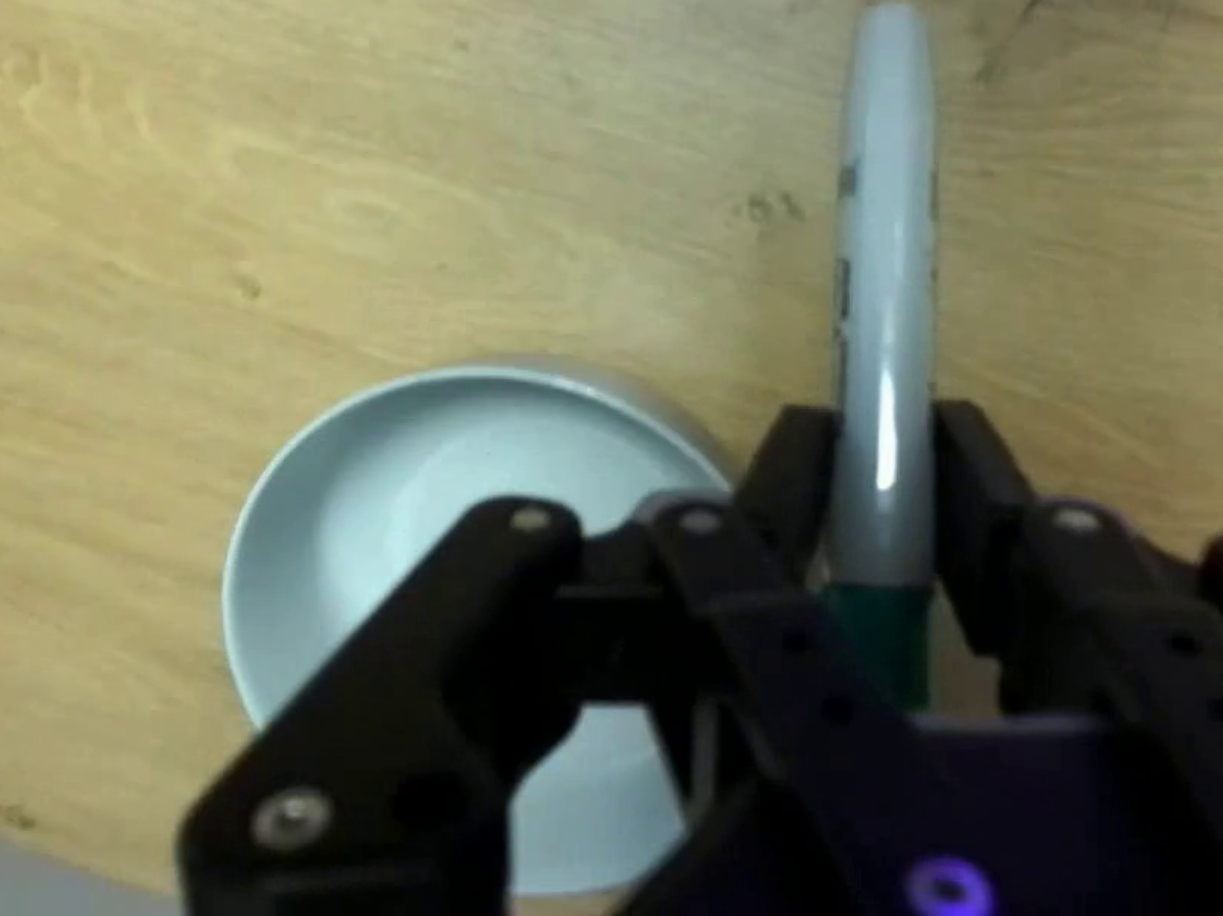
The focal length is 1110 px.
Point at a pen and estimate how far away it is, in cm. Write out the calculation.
Position in the image: (888, 266)
Edges: (839, 355), (931, 358)
Apparent size = sqrt((931 - 839)^2 + (358 - 355)^2) = 92 px
Real size ≈ 1.3 cm
Depth = focal length * real size / apparent size = 1110 * 1.3 / 92 = 15.7 cm
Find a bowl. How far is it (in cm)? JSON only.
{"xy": [279, 552], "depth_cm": 36.9}
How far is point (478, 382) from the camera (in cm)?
35.3
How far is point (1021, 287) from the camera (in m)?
0.357
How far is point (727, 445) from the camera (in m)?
0.385
